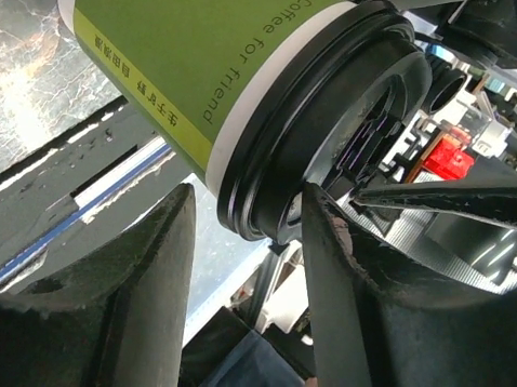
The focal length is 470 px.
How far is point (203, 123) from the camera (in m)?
0.131
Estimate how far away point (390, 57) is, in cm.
12.9
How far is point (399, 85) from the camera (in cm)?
14.7
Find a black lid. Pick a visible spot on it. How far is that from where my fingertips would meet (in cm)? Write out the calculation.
Where the fingertips would meet: at (245, 187), depth: about 14.9 cm
Black lid: at (360, 65), depth: about 12.5 cm
Ahead = object depth - fingertip depth = 12.5 - 14.9 = -2.4 cm
Right of the fingertips: about 3.1 cm
Down from the fingertips: about -3.6 cm
Total distance = sqrt(ahead^2 + right^2 + down^2) = sqrt((-2.4)^2 + 3.1^2 + (-3.6)^2) = 5.3 cm
